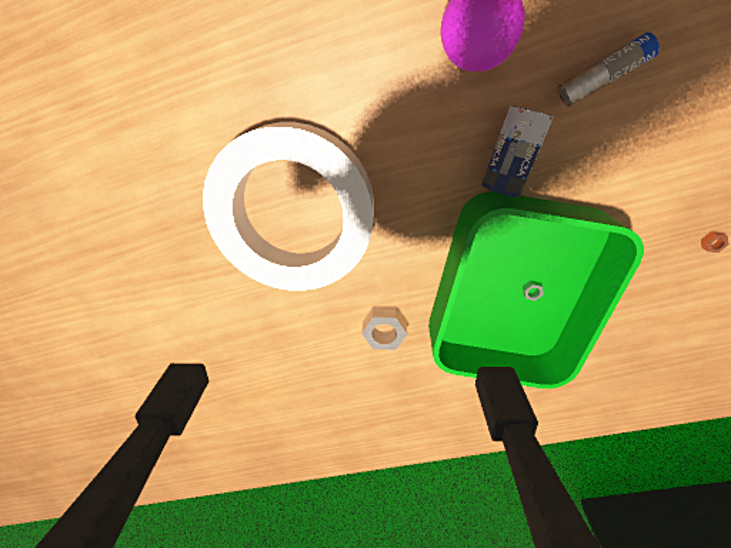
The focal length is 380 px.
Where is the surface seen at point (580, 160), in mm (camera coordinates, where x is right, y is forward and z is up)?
(143, 254, 75)

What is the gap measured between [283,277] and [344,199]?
0.08 m

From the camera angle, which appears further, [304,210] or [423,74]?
[304,210]

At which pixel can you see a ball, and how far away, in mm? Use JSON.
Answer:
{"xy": [481, 32], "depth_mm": 188}

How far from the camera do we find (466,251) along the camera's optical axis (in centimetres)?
24.8

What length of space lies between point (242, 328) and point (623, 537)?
1.66 meters

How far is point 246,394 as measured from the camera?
37.3 centimetres

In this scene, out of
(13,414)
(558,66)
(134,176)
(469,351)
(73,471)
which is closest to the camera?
(558,66)

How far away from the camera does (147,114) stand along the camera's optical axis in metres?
0.26

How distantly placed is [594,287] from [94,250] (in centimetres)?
38.8

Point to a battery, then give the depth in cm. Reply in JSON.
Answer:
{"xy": [516, 150], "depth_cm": 22.9}

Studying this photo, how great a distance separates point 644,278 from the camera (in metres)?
0.29

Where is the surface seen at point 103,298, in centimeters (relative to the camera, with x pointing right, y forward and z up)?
(-22.5, 32.9, -2.1)

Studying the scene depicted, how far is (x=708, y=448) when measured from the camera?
4.297 feet

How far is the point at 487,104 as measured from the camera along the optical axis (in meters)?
0.24

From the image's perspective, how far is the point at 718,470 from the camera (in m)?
1.36

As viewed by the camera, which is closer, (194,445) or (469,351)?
(469,351)

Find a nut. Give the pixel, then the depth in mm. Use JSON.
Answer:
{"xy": [381, 336], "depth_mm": 323}

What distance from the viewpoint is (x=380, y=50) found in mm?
231

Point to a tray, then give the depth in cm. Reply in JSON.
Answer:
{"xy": [514, 260], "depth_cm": 28.7}

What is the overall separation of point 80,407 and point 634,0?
1.840 feet
